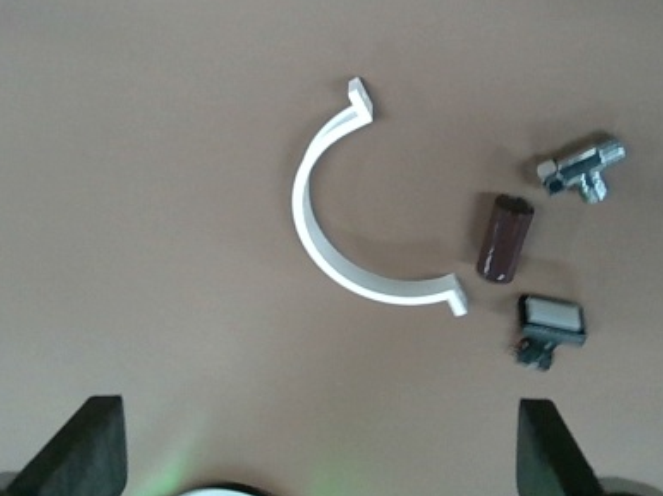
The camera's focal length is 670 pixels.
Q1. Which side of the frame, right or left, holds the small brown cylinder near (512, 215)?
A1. Right.

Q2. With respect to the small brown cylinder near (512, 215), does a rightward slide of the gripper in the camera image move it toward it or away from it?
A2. Toward it.

